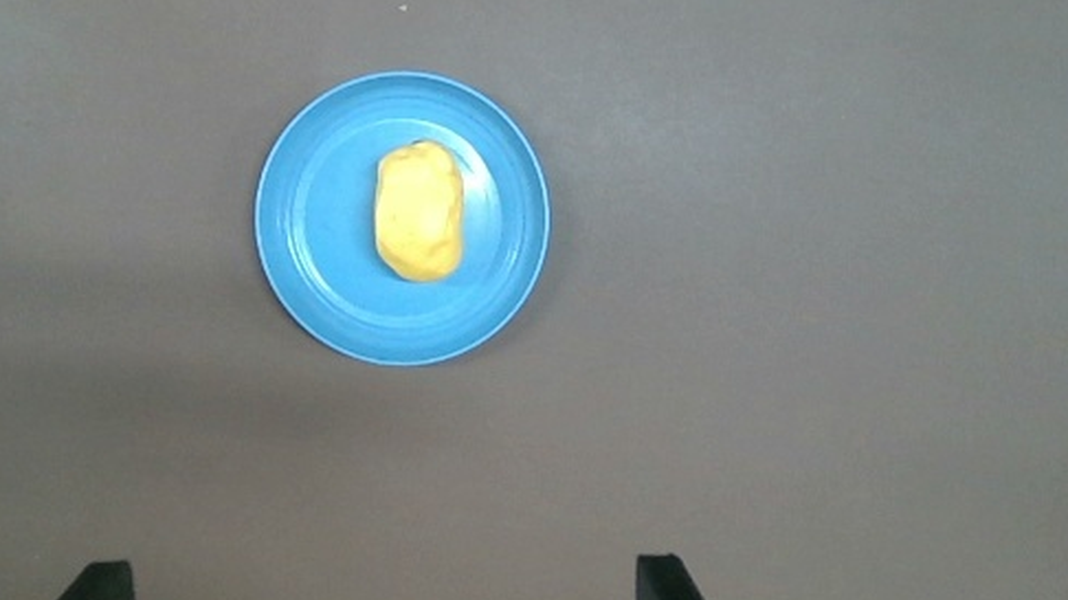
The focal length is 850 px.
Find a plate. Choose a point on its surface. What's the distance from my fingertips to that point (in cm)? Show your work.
Where the fingertips would meet: pixel (386, 572), depth ≈ 16.4 cm
Plate: pixel (321, 264), depth ≈ 58.8 cm
Forward = object depth - fingertip depth = 58.8 - 16.4 = 42.4 cm
Right of the fingertips ≈ -7.2 cm
Down from the fingertips ≈ -5.8 cm
Straight-line distance = √(forward² + right² + down²) = √(42.4² + (-7.2)² + (-5.8)²) = 43.4 cm
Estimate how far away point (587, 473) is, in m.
0.608
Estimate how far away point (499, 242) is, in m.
0.587
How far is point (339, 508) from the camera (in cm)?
60.8
